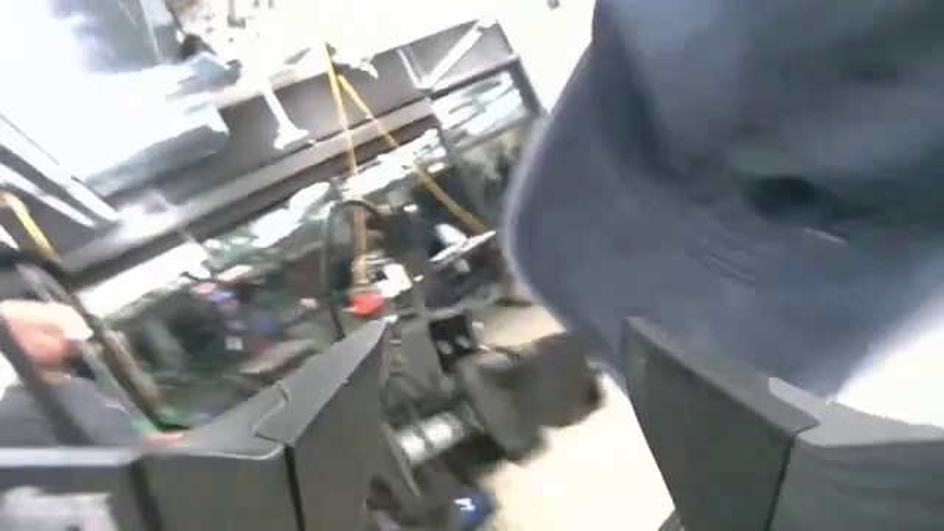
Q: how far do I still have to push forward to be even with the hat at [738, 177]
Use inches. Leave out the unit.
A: 3.8
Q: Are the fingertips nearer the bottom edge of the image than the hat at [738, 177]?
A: Yes.
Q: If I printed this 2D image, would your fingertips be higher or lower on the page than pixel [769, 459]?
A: Higher.
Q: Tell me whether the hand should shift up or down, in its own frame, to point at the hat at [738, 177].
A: up
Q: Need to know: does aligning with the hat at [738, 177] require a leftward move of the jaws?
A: No.
